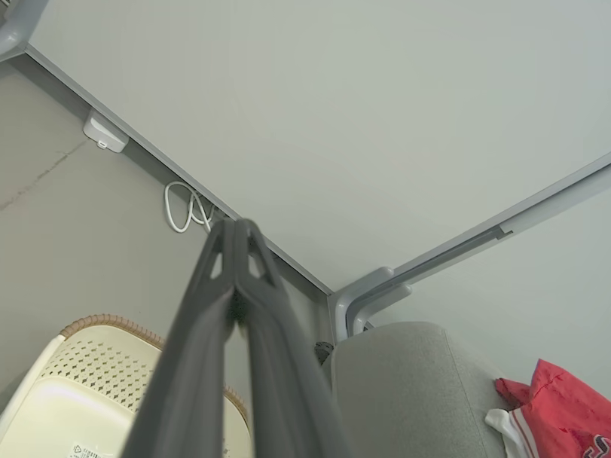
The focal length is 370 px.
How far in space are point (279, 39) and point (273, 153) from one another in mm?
225

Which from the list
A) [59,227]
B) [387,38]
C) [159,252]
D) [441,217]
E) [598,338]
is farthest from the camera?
[598,338]

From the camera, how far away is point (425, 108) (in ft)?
2.338

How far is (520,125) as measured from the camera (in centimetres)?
73.7

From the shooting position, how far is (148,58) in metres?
0.636

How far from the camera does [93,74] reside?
64.9 cm

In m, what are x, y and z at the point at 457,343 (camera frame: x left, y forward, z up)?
(-0.261, 0.701, -0.199)

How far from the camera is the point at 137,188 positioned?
75.3 cm

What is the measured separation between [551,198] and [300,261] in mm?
559

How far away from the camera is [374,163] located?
0.784 meters

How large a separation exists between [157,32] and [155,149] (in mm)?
243

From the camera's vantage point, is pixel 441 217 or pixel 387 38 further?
pixel 441 217

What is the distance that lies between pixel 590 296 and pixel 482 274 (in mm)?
278

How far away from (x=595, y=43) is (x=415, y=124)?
0.301 meters

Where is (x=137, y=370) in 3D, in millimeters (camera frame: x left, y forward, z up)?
(214, 453, -182)

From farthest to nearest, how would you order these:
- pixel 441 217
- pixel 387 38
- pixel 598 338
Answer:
pixel 598 338, pixel 441 217, pixel 387 38

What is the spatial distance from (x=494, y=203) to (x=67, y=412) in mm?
862

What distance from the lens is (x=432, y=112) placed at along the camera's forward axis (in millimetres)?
717

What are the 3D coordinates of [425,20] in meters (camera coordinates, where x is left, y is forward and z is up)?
(-0.197, 0.616, 0.344)

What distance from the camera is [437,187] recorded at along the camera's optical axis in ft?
2.704

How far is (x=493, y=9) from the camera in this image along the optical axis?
609 mm

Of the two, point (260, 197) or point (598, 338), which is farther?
point (598, 338)

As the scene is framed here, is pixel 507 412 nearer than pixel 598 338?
Yes
